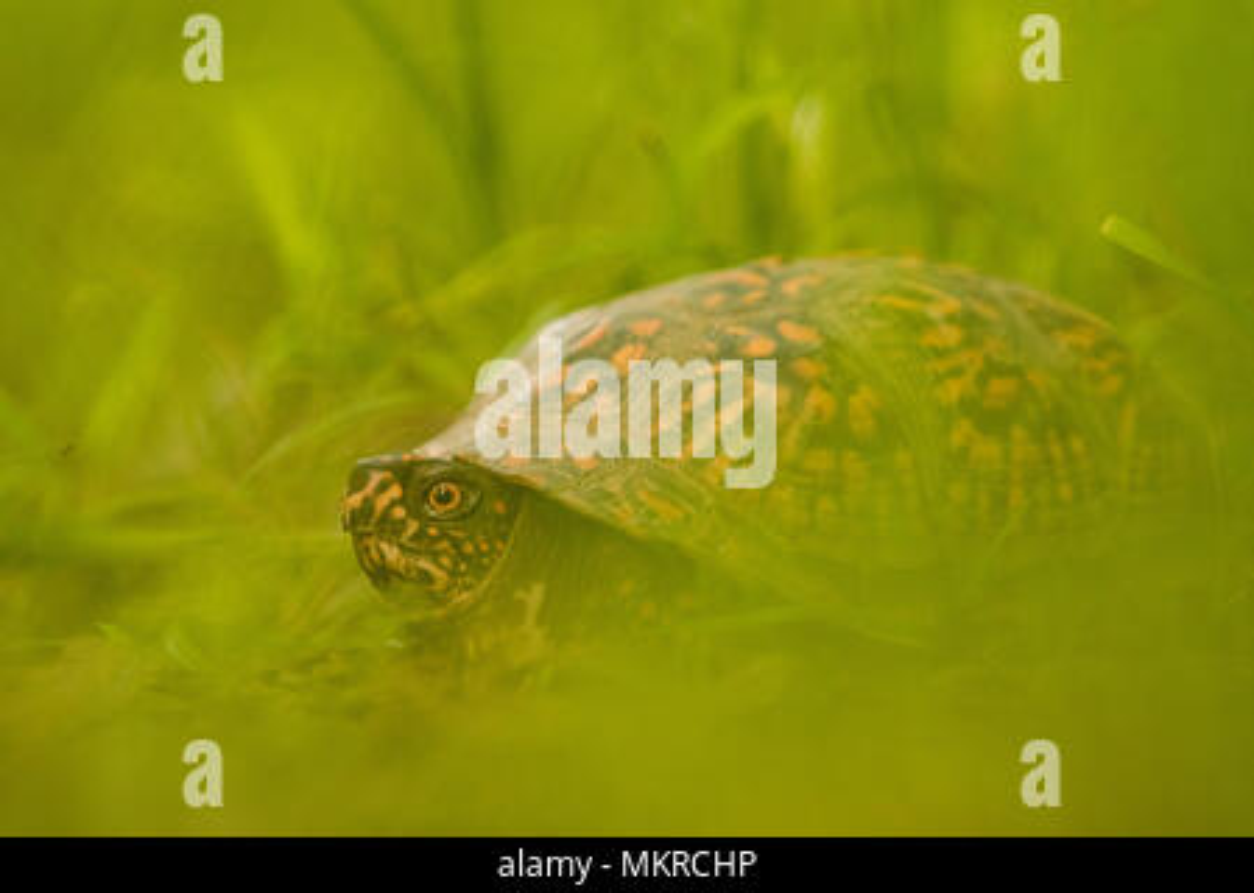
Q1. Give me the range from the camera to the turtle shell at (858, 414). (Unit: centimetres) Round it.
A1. Around 34 centimetres

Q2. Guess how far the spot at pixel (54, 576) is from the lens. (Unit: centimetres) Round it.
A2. Around 39 centimetres

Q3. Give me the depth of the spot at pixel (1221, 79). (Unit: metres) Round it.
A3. Around 0.38 metres

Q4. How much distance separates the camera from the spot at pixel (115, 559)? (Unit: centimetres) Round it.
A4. Around 39 centimetres

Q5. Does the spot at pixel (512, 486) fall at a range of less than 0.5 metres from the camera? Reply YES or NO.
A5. YES

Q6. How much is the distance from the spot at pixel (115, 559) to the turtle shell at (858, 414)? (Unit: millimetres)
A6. Around 149 millimetres

